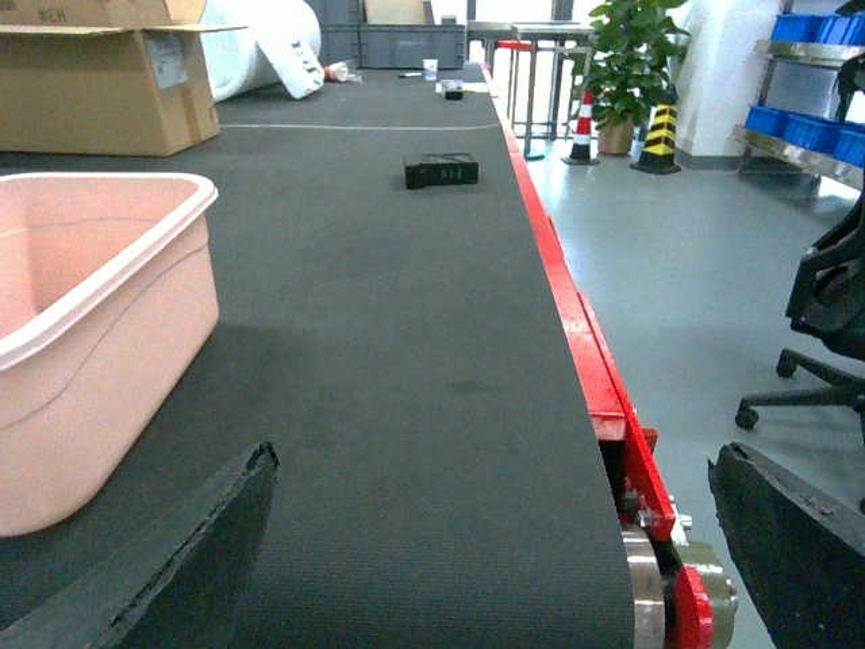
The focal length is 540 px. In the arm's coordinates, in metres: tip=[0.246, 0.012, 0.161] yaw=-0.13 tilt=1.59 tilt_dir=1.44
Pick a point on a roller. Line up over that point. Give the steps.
Roller: pixel (646, 584)
Spot straight below the gripper: below the image
Gap right in the image ≈ 0.119 m
Gap up in the image ≈ 0.143 m
Image right, in the arm's axes = (cos(yaw), sin(yaw)) = (cos(-0.13), sin(-0.13)) = (0.992, -0.130)
Image up, in the arm's axes = (-sin(yaw), cos(yaw)) = (0.130, 0.992)
Move = gap right × image right + gap up × image up = 0.119 × (0.992, -0.130) + 0.143 × (0.130, 0.992) = (0.137, 0.126) m
New position = tip + move = (0.246, 0.012) + (0.137, 0.126) = (0.383, 0.138) m
Distance to move = √(0.137² + 0.126²) = 0.186 m
Lined up already (within 0.02 m)? 0.186 ≥ 0.02, so no
